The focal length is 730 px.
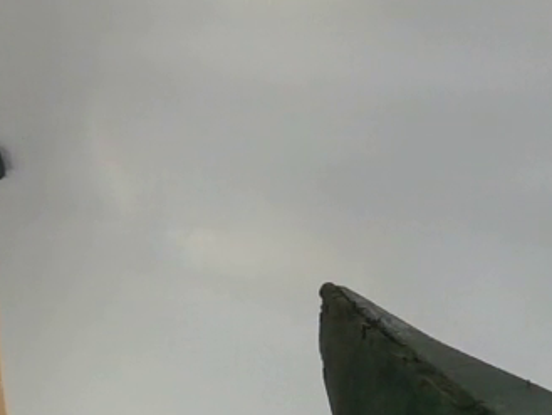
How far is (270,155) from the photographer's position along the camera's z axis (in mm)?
307

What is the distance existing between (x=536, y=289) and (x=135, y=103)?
0.593 feet

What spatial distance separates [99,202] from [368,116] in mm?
141

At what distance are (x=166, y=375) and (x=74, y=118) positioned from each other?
0.439 ft

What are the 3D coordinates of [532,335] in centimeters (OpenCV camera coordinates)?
(8.9, 4.5, 28.0)

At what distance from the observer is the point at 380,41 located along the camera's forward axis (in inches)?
10.94

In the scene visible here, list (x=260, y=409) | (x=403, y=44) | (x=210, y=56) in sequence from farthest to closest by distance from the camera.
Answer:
(x=260, y=409), (x=210, y=56), (x=403, y=44)

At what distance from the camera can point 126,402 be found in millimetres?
372

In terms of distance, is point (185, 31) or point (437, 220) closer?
point (437, 220)

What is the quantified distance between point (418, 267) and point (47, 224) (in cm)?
18.8

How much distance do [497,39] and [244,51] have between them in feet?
0.317

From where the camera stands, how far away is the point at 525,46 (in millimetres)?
259

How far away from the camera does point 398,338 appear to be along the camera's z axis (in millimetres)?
114

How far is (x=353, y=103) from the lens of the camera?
288 mm

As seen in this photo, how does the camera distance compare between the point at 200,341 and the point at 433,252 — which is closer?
the point at 433,252

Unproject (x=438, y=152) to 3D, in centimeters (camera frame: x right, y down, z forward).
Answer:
(5.8, -2.0, 27.9)

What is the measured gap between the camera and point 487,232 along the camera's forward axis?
10.96 inches

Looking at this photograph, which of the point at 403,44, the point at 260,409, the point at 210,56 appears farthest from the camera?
the point at 260,409

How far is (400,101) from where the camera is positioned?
28.0cm

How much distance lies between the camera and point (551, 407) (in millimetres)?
91

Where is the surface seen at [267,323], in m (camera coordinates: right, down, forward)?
(-0.005, 0.050, 0.325)

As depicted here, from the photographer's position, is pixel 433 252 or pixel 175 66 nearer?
pixel 433 252

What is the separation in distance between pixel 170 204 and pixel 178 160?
0.86 inches
